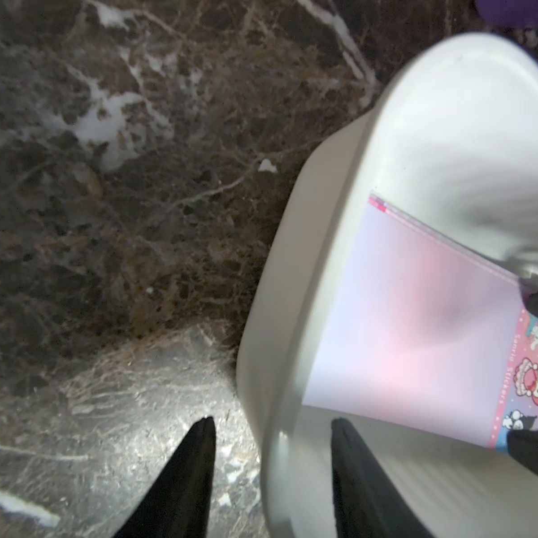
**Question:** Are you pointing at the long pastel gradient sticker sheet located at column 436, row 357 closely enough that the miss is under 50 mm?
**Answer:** No.

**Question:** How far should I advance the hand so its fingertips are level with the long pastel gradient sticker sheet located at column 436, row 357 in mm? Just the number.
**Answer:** 61

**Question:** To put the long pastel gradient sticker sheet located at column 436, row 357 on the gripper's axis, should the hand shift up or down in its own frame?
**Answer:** down

